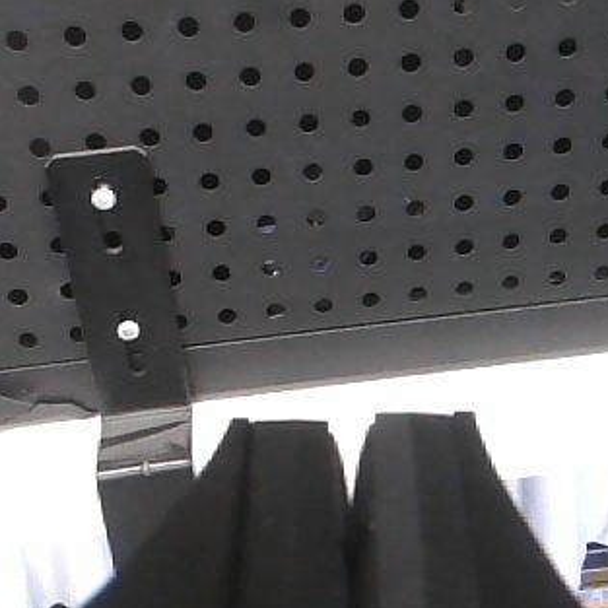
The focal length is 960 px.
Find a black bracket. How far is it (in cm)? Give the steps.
Location: (105, 204)
Opposite edges: (95, 151), (154, 462)
Apparent size = √((154 − 95)² + (462 − 151)²) = 317 px
True size ≈ 10.0 cm
Depth = focal length × true size / apparent size = 960 × 10.0 / 317 = 30.3 cm
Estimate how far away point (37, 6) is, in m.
0.27
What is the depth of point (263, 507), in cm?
9.1
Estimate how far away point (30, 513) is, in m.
0.31
